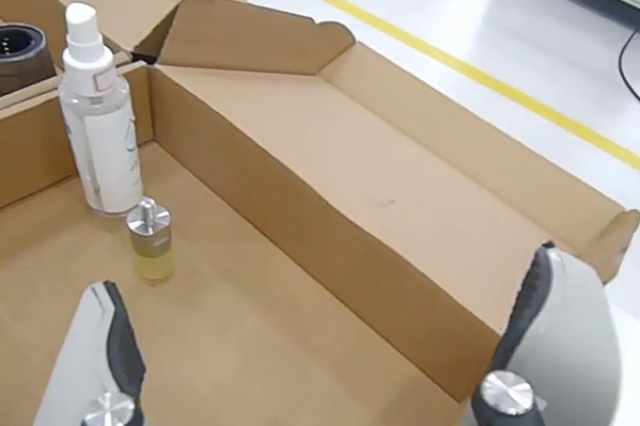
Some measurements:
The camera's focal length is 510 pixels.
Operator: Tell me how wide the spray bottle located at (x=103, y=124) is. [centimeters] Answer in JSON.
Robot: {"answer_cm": 4.0}
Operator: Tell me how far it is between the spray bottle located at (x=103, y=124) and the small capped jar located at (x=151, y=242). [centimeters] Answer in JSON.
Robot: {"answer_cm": 7.6}
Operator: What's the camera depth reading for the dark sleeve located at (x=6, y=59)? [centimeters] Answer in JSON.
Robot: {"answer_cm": 34.2}
